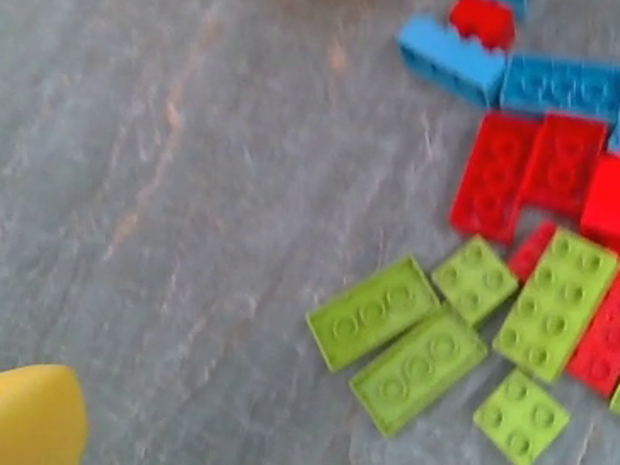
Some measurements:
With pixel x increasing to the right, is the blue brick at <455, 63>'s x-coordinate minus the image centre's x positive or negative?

Positive

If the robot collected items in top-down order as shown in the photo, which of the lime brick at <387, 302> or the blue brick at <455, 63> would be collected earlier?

The blue brick

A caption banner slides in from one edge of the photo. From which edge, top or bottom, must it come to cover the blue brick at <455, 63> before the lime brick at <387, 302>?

Top

